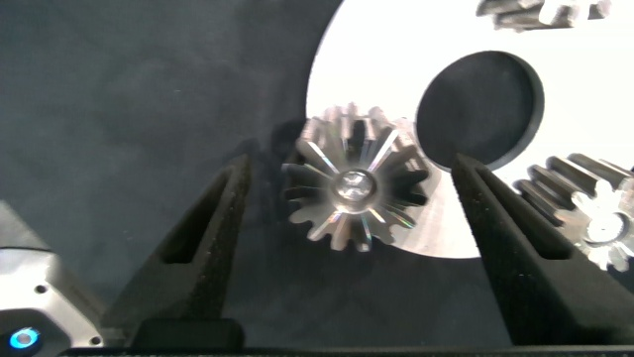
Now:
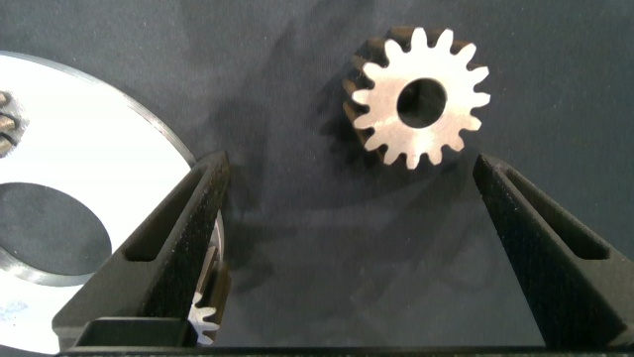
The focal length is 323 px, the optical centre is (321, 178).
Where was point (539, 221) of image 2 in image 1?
on the gripper
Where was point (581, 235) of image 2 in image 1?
on the gripper
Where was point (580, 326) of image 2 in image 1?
on the gripper
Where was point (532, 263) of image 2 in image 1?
on the gripper
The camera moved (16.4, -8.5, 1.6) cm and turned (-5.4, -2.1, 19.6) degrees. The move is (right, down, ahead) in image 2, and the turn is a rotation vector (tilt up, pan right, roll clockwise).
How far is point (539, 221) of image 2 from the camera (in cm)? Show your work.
Match in image 1: it moves with the camera, so can't triangulate
Estimated depth ≈ 8.8 cm
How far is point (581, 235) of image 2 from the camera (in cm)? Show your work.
Match in image 1: it moves with the camera, so can't triangulate
Estimated depth ≈ 8.4 cm
